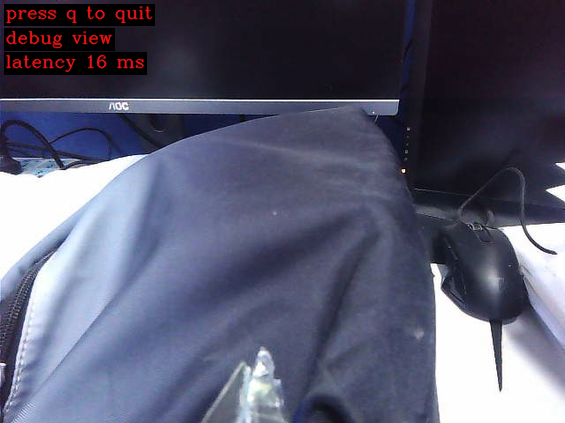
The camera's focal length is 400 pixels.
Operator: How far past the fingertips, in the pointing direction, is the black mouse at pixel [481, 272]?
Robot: Around 23.4 cm
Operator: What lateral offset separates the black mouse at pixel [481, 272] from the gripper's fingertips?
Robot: 18.6 cm right
